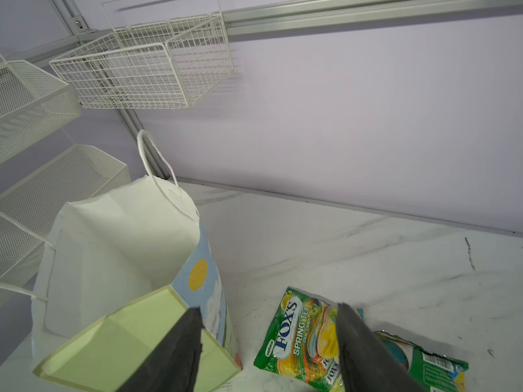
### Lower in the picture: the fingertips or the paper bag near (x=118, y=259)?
The fingertips

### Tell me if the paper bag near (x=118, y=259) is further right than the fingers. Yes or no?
No

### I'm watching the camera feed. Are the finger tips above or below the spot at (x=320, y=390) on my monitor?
Above

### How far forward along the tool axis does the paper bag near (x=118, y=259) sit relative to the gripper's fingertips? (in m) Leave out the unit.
0.217

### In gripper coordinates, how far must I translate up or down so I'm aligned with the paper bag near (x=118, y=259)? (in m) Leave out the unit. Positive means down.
0.172

